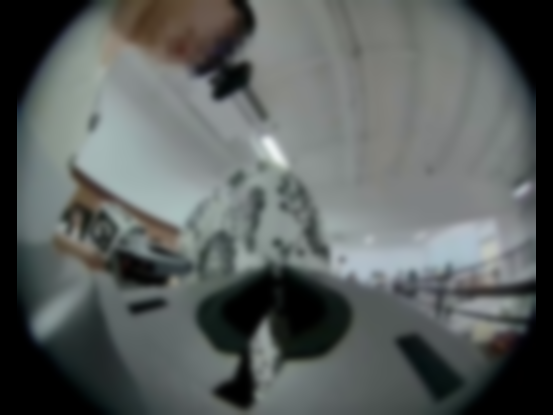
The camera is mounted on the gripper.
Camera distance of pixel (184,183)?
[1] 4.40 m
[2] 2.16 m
[2]
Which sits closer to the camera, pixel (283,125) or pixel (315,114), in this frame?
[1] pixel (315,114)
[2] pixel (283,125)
[1]
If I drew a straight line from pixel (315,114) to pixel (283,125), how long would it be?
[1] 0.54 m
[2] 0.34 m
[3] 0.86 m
[3]
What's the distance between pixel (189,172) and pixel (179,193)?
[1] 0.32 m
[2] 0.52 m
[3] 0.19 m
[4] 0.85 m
[2]
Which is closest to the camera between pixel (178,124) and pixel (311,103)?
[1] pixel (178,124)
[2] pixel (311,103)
[1]
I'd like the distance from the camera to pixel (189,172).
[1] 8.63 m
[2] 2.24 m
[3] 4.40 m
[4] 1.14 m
[2]
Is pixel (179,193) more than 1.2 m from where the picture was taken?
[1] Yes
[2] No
[1]
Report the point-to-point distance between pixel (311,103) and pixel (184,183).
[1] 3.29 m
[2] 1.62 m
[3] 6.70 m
[1]
